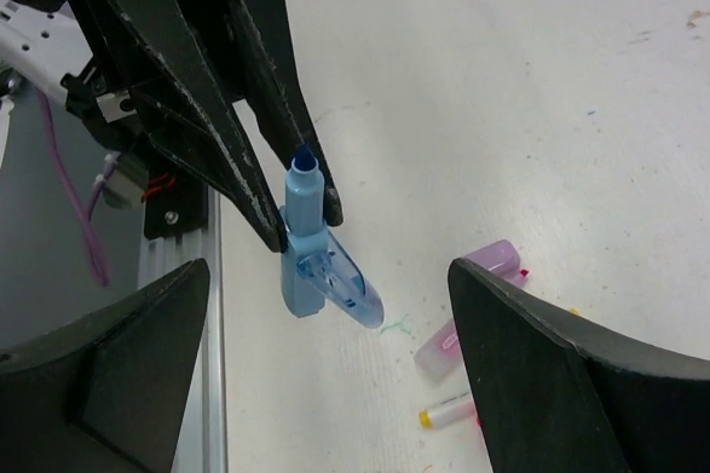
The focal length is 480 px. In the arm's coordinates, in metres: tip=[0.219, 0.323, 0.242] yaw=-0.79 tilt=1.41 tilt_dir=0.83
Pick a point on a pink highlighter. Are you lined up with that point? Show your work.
Pink highlighter: pixel (439, 355)
Where the gripper would land, going straight down: (328, 247)
Offset right in the picture ≈ 0.004 m
Offset up in the picture ≈ 0.007 m (measured parallel to the ground, though from here the point appears below the landing spot)
Picture right, in the arm's axes = (cos(yaw), sin(yaw)) = (cos(-0.79), sin(-0.79)) = (0.704, -0.710)
Picture up, in the arm's axes = (-sin(yaw), cos(yaw)) = (0.710, 0.704)
Move = offset right · picture right + offset up · picture up = 0.004 · (0.704, -0.710) + 0.007 · (0.710, 0.704) = (0.008, 0.002) m
New position = tip + move = (0.219, 0.323) + (0.008, 0.002) = (0.227, 0.325) m
Length of the move = √(0.008² + 0.002²) = 0.008 m
Lined up (within 0.02 m)? 0.008 < 0.02, so yes
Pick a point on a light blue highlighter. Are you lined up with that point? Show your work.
Light blue highlighter: pixel (318, 270)
Where the gripper would land, going straight down: (328, 247)
Offset right in the picture ≈ 0.001 m
Offset up in the picture ≈ -0.011 m
Picture right, in the arm's axes = (cos(yaw), sin(yaw)) = (cos(-0.79), sin(-0.79)) = (0.704, -0.710)
Picture up, in the arm's axes = (-sin(yaw), cos(yaw)) = (0.710, 0.704)
Move = offset right · picture right + offset up · picture up = 0.001 · (0.704, -0.710) + (-0.011) · (0.710, 0.704) = (-0.007, -0.008) m
New position = tip + move = (0.219, 0.323) + (-0.007, -0.008) = (0.212, 0.315) m
Length of the move = √((-0.007)² + (-0.008)²) = 0.011 m
Lined up (within 0.02 m)? 0.011 < 0.02, so yes
